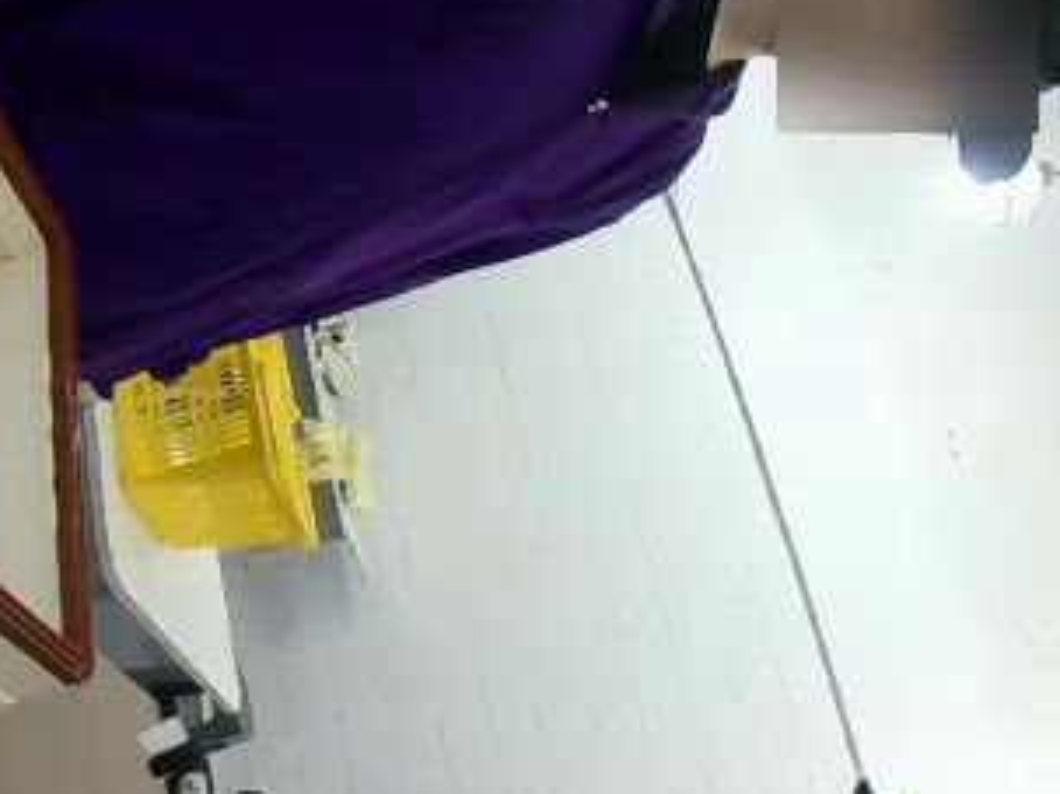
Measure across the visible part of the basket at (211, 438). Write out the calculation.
True size ≈ 21.1 cm
Edge pixels: (120, 470), (296, 441)
Apparent size = √((296 - 120)² + (470 - 441)²) = 178 px
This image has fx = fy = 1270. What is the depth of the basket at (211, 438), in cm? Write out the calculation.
Depth = focal length · true size / apparent size = 1270 · 21.1 / 178 = 150.5 cm
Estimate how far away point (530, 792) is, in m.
4.51
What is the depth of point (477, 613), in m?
4.75
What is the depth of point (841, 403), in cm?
469.5
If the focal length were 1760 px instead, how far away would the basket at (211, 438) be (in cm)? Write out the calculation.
Depth = focal length · true size / apparent size = 1760 · 21.1 / 178 = 208.6 cm
